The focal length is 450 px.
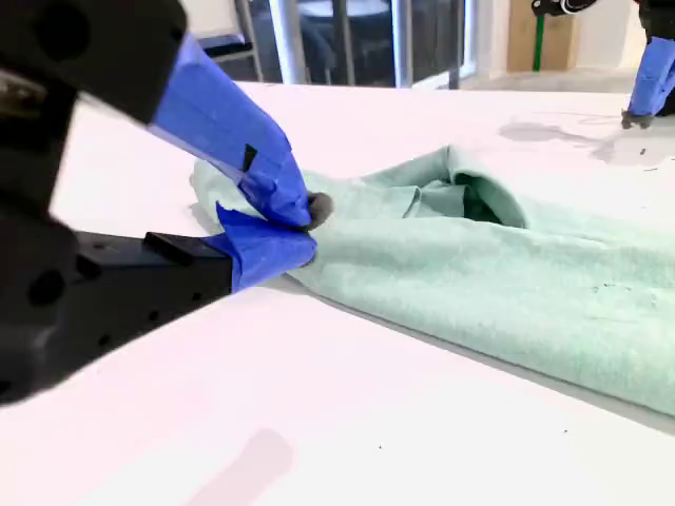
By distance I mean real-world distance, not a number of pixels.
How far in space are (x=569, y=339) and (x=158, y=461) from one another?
113 mm

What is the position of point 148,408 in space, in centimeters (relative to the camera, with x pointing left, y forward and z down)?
(6.1, 13.2, 5.2)

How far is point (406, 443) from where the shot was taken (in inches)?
4.47

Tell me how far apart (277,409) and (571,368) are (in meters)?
0.080

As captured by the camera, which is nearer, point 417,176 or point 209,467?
point 209,467

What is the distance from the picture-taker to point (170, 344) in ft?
0.518

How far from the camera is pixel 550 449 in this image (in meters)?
0.109

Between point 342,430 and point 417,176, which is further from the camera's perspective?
point 417,176

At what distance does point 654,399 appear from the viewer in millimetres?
112

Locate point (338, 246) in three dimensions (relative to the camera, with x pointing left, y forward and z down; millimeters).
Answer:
(9, 175, 1)

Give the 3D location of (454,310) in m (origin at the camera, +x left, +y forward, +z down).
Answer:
(-0.030, 0.146, 0.024)

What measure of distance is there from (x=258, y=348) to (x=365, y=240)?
5.7cm

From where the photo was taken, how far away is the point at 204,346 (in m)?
0.155

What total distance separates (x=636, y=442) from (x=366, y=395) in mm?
66

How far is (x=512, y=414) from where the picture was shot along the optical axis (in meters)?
0.118

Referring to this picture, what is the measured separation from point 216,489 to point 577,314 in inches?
4.32

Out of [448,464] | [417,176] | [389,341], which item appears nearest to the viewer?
[448,464]

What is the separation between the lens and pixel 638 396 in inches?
4.48

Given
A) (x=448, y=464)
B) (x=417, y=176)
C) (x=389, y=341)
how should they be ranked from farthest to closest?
(x=417, y=176) > (x=389, y=341) > (x=448, y=464)

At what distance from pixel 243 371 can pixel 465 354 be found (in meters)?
0.069

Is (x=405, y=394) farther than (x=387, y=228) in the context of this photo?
No

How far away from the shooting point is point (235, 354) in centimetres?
14.9

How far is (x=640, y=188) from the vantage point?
0.791 feet
